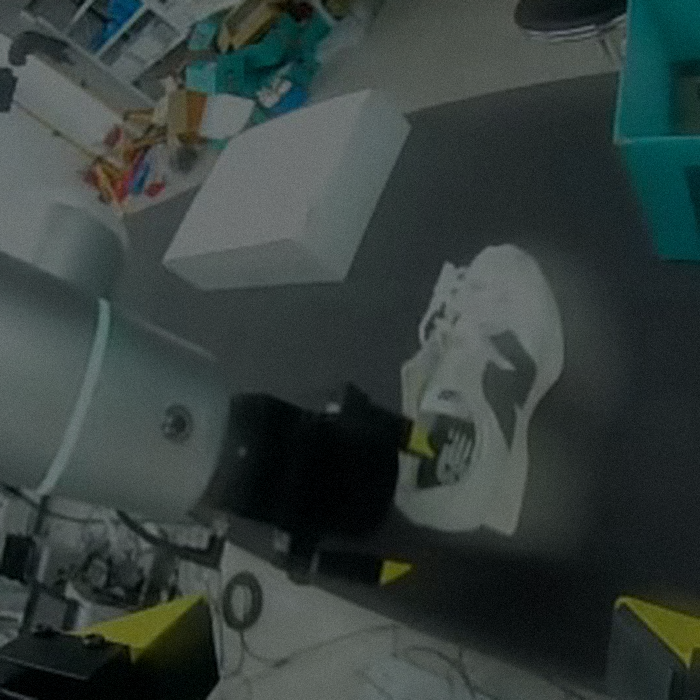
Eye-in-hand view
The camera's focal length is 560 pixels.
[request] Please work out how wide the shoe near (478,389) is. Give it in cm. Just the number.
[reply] 12.7
